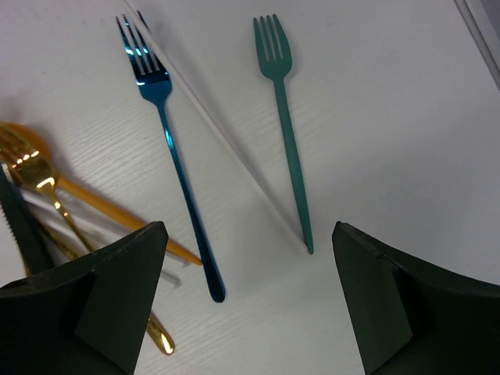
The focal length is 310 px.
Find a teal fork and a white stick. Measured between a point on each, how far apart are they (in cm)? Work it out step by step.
Teal fork: at (271, 43), depth ≈ 21.5 cm
White stick: at (238, 158), depth ≈ 22.7 cm
Gap in the image plane ≈ 8.3 cm
Depth gap = 22.7 − 21.5 = 1.2 cm
Straight-line distance = √(gap in the image plane² + depth gap²) = √(8.3² + 1.2²) = 8.4 cm
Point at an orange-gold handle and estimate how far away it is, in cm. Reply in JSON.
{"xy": [122, 216], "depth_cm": 22.6}
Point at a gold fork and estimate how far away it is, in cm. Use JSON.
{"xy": [33, 171], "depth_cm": 21.3}
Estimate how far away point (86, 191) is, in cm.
22.2
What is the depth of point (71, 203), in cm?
22.7
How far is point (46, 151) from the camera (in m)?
0.218
